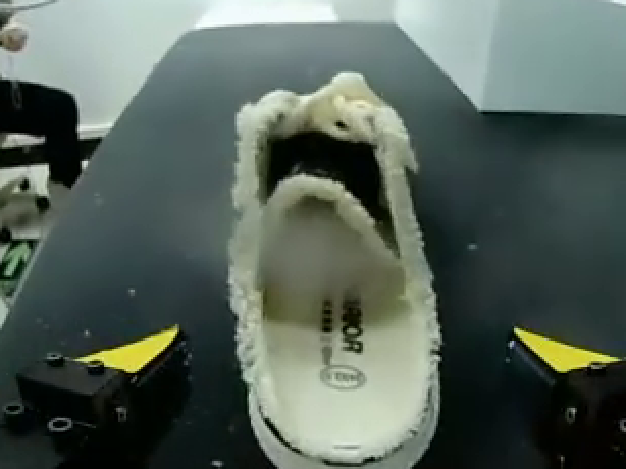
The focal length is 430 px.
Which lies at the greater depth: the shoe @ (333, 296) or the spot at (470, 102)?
My answer is the spot at (470, 102).
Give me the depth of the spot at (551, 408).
Looks like 7.3 cm.
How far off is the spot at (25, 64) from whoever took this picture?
About 147.4 cm.
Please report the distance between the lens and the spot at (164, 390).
Around 10.1 cm.
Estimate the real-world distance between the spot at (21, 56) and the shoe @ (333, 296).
About 195.9 cm.
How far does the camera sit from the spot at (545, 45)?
About 36.1 cm from the camera.
